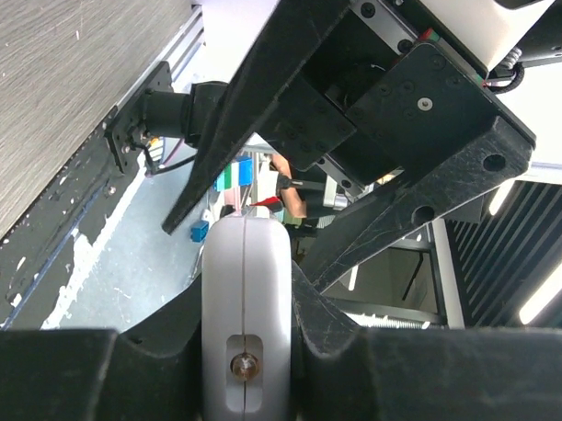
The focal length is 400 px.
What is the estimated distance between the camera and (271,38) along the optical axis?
13.9 centimetres

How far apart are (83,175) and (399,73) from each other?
38.1cm

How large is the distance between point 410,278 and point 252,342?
5428 mm

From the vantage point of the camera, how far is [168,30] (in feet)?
1.998

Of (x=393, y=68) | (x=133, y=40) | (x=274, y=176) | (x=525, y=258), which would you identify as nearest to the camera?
(x=393, y=68)

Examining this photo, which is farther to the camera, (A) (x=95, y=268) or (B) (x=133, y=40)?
(B) (x=133, y=40)

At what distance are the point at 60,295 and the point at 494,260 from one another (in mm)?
4313

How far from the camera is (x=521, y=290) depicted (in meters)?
3.534

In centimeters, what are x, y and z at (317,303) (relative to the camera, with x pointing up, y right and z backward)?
(-2.1, 0.8, -9.1)

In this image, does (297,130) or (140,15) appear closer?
(297,130)

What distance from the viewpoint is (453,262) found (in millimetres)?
4796

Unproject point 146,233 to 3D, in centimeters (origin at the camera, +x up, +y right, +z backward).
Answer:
(-3.6, -21.2, -61.4)

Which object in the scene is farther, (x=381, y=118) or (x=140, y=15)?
(x=140, y=15)

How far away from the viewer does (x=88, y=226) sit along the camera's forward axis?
444 millimetres

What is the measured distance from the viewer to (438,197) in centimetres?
15.8

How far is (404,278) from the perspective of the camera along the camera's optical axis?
5.171 meters

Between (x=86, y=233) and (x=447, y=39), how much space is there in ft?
1.377

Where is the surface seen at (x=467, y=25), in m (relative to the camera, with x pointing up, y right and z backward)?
(0.065, 0.066, -0.143)

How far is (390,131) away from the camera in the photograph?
6.26 inches

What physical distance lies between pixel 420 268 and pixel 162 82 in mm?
5077

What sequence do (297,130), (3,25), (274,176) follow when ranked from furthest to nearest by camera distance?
(274,176) → (3,25) → (297,130)

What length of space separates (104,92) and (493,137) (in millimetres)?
429

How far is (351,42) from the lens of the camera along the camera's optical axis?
0.151 metres
